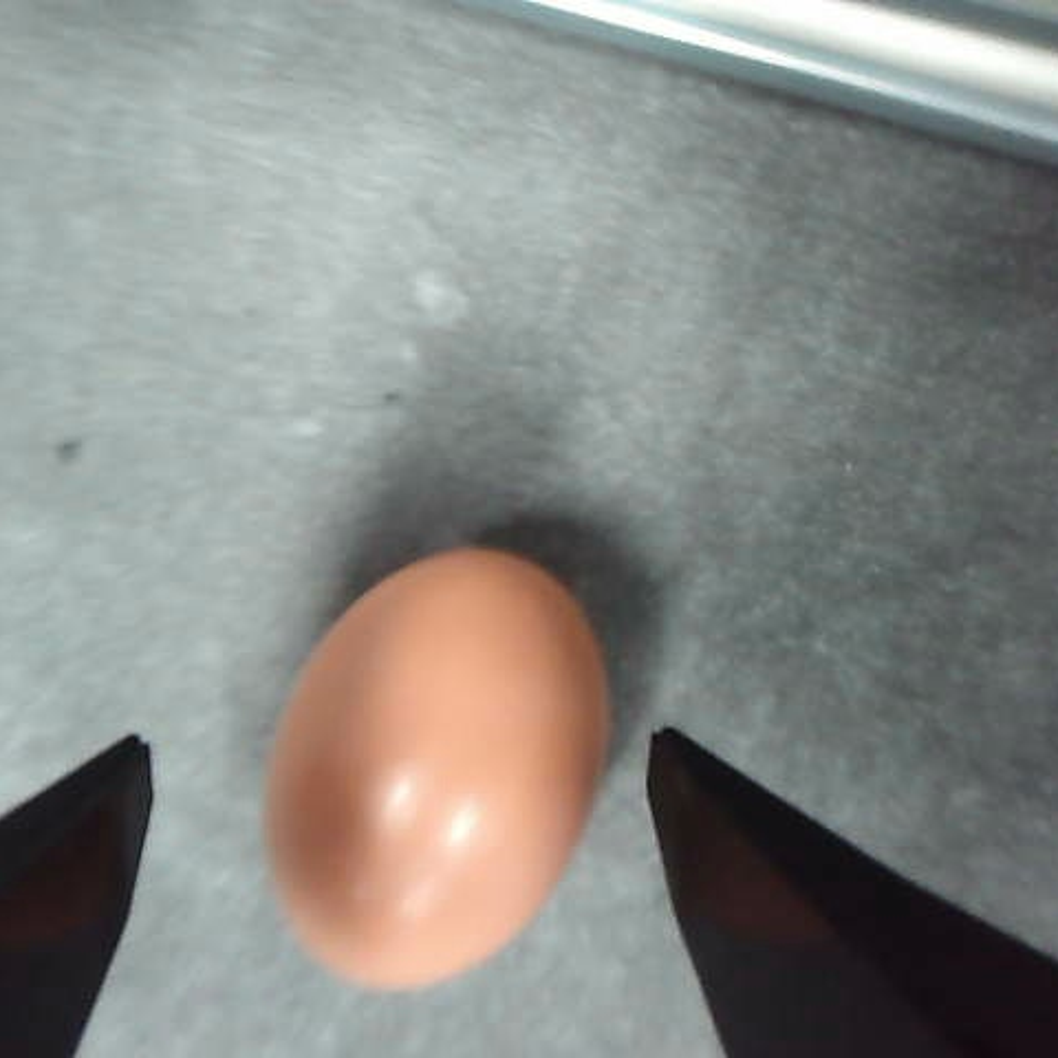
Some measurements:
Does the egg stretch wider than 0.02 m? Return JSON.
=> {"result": true}
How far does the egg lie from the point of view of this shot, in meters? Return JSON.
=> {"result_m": 0.120}
